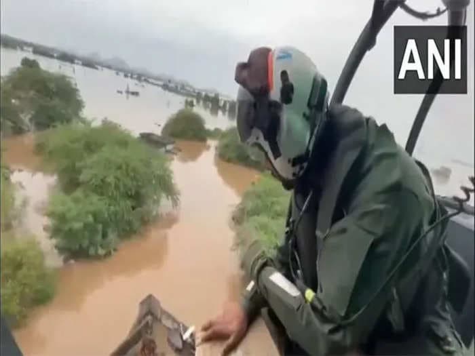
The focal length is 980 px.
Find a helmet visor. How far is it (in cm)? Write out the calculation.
Location: (245, 114)
Opposite edges: (242, 87), (245, 142)
Apparent size = sqrt((245 - 242)^2 + (142 - 87)^2) = 55 px
Actual size ≈ 12.6 cm
Depth = focal length * actual size / apparent size = 980 * 12.6 / 55 = 224.5 cm
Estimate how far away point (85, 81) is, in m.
2.61
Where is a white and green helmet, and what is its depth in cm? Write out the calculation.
Location: (281, 106)
Opposite edges: (273, 49), (291, 181)
Apparent size = sqrt((291 - 273)^2 + (181 - 49)^2) = 133 px
Actual size ≈ 29.9 cm
Depth = focal length * actual size / apparent size = 980 * 29.9 / 133 = 220.3 cm
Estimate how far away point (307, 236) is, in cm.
230.8
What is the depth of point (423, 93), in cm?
247.9
